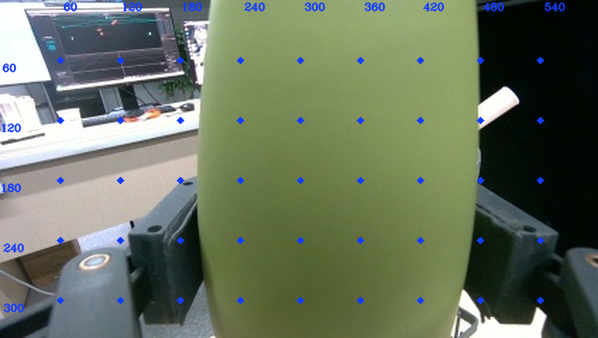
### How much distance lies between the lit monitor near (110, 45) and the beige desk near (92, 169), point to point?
roughly 2.2 ft

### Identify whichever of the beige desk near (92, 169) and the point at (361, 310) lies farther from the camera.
The beige desk near (92, 169).

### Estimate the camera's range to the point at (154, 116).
Depth: 4.7 ft.

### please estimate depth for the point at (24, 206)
About 3.8 ft.

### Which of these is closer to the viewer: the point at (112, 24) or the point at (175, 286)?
Closer: the point at (175, 286)

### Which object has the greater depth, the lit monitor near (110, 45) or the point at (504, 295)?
Looks like the lit monitor near (110, 45).

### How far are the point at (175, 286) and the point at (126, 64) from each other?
Close to 5.9 ft.

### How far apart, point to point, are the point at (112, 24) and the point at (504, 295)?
Roughly 6.0 ft.

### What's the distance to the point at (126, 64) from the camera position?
5.1 ft.

